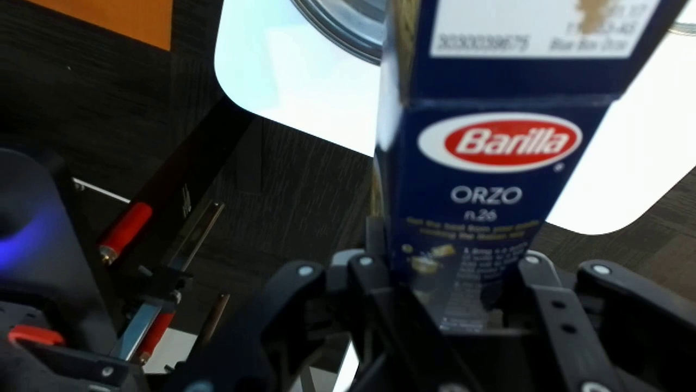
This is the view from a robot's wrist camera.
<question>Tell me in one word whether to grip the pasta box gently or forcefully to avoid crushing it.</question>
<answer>Gently</answer>
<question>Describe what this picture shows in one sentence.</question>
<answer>A black gripper is around a dark blue Barilla orzo box, with a white surface and a dark floor beyond it.</answer>
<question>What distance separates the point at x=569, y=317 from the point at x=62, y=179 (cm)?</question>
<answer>29.7cm</answer>
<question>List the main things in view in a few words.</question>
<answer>Pasta box, black gripper, white surface, metallic round object, dark floor</answer>
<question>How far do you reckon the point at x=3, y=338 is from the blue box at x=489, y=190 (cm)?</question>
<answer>45.8cm</answer>
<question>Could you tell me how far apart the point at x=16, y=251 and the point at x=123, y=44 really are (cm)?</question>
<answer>87.8cm</answer>
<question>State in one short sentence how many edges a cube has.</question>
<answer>A cube has twelve edges.</answer>
